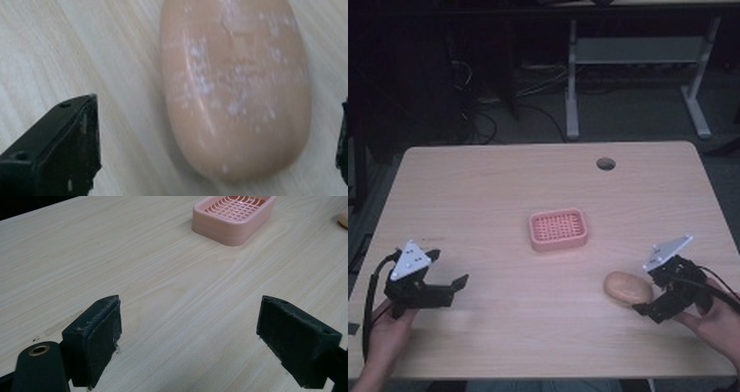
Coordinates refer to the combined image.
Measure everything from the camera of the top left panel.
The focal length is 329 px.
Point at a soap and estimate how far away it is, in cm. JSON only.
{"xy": [234, 68], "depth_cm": 12.4}
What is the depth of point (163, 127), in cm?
14.6
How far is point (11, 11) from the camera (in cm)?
15.6
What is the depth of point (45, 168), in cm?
6.5
